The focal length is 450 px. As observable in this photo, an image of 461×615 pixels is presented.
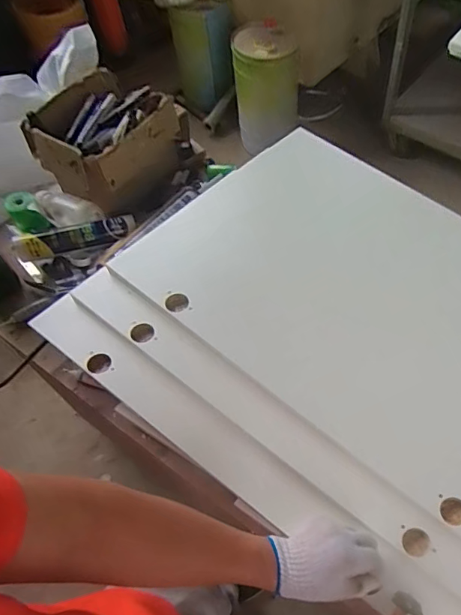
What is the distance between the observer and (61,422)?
1774 mm

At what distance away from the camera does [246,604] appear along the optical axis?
3.985ft

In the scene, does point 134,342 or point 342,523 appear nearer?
point 342,523

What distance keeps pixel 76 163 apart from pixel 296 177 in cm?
42.5

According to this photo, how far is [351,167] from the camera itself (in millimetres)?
893

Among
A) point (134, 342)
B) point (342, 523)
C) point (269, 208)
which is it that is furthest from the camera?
point (269, 208)

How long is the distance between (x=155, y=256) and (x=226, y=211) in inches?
6.15

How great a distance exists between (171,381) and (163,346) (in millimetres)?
58

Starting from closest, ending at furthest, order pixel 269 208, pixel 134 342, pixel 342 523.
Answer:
pixel 342 523
pixel 134 342
pixel 269 208

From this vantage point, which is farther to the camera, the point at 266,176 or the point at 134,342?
the point at 266,176

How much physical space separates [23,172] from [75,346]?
604 mm

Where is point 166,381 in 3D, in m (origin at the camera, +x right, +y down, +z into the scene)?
(-0.096, 0.125, 0.727)

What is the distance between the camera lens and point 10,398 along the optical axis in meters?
1.927

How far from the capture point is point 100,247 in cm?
101.7

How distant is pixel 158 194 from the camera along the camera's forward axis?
3.865ft

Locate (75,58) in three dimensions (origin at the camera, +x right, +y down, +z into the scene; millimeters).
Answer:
(-318, -517, 1239)

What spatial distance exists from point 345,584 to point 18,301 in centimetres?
84.2

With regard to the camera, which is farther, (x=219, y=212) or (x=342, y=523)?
(x=219, y=212)

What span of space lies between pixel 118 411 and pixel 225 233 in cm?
36.6

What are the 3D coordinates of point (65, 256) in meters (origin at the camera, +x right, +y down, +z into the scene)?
(-0.315, -0.078, 1.026)

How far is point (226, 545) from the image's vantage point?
1.474 ft

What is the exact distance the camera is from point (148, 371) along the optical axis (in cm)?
73.9

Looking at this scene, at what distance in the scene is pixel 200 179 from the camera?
3.746 ft
